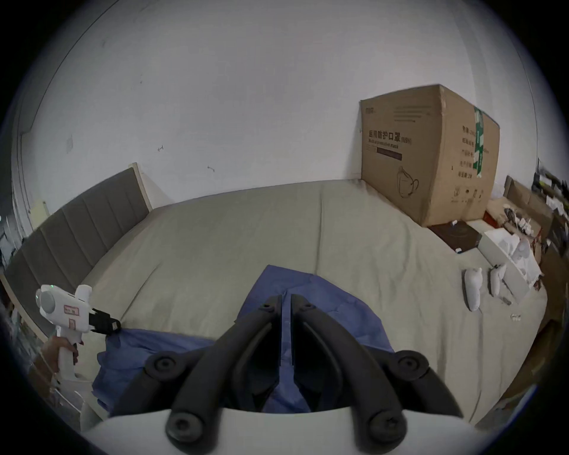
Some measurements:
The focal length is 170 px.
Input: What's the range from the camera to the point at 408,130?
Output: roughly 44.2 cm
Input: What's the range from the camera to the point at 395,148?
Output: roughly 55.8 cm
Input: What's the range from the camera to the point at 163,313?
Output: roughly 29.1 cm
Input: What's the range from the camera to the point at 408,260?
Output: roughly 34.9 cm
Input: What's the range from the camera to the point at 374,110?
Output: roughly 63.1 cm
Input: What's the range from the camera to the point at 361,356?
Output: roughly 4.7 cm
